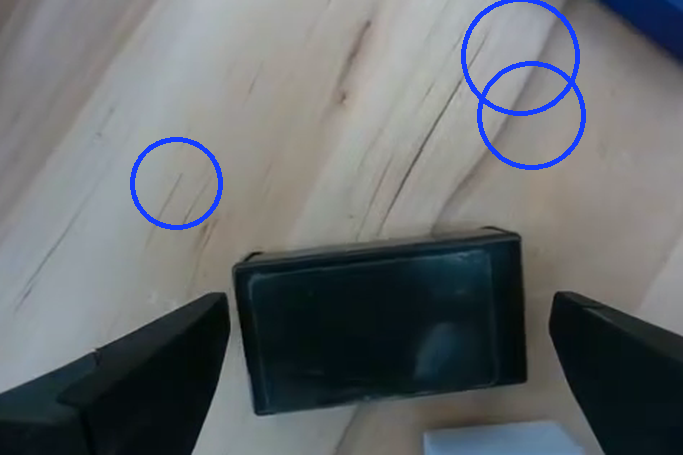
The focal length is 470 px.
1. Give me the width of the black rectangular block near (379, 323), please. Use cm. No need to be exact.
3 centimeters
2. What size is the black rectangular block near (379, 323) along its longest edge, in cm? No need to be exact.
Roughly 6 centimeters.
